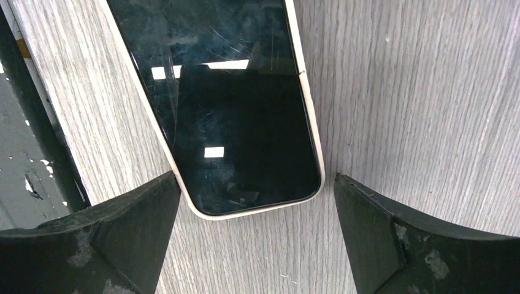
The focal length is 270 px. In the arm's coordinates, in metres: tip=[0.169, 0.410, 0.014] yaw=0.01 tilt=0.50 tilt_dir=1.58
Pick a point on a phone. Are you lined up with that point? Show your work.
Phone: pixel (213, 49)
Spot straight below the gripper: (256, 177)
Offset right in the picture ≈ -0.018 m
Offset up in the picture ≈ 0.068 m
Picture right, in the arm's axes = (cos(yaw), sin(yaw)) = (cos(0.01), sin(0.01)) = (1.000, 0.010)
Picture up, in the arm's axes = (-sin(yaw), cos(yaw)) = (-0.010, 1.000)
Move = offset right × picture right + offset up × picture up = -0.018 × (1.000, 0.010) + 0.068 × (-0.010, 1.000) = (-0.019, 0.068) m
New position = tip + move = (0.169, 0.410) + (-0.019, 0.068) = (0.150, 0.478) m
Length of the move = √((-0.019)² + 0.068²) = 0.071 m
Lined up (within 0.02 m)? 0.071 ≥ 0.02, so no
